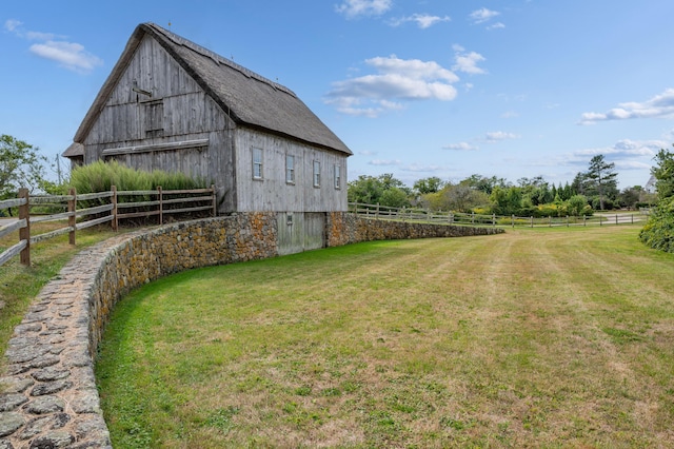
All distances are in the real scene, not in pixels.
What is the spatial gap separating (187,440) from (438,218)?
1303 inches

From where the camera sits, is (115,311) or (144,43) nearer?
(115,311)

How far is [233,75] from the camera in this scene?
19.2 meters

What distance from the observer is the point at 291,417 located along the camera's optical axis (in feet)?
13.3

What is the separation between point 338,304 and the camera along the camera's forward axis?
26.5 feet

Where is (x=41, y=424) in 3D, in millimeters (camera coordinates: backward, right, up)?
(-3039, -1929, -1303)

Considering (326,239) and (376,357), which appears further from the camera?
(326,239)

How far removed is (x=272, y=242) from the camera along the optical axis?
57.4 feet

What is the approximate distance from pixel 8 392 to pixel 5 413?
337 millimetres

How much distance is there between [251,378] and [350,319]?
7.97 feet

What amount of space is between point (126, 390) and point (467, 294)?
20.7 ft

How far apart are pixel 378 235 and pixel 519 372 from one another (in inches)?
918

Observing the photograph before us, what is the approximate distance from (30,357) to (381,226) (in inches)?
989

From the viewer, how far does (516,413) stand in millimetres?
4129

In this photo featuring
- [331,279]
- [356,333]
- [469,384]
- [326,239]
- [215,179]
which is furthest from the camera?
[326,239]

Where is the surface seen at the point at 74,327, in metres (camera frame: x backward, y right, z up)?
(-4.81, -2.71, -1.06)

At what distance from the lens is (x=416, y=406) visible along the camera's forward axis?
4.25 meters

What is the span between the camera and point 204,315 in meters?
7.38

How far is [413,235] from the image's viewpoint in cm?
3025

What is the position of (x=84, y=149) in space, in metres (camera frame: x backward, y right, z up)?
(-18.50, -10.03, 2.99)

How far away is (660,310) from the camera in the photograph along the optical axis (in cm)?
749

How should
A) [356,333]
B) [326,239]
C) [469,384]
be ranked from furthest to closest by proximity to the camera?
[326,239] > [356,333] > [469,384]

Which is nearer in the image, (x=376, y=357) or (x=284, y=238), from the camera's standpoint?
(x=376, y=357)
